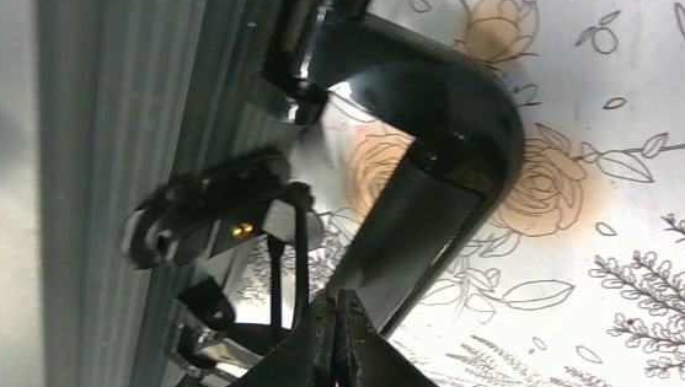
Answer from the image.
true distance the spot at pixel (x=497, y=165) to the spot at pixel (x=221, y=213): 2.8 in
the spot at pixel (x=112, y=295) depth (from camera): 5.6 in
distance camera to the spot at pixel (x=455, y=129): 4.6 in
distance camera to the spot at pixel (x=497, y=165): 4.7 in
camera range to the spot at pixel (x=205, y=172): 5.4 in
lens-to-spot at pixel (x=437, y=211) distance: 5.1 in
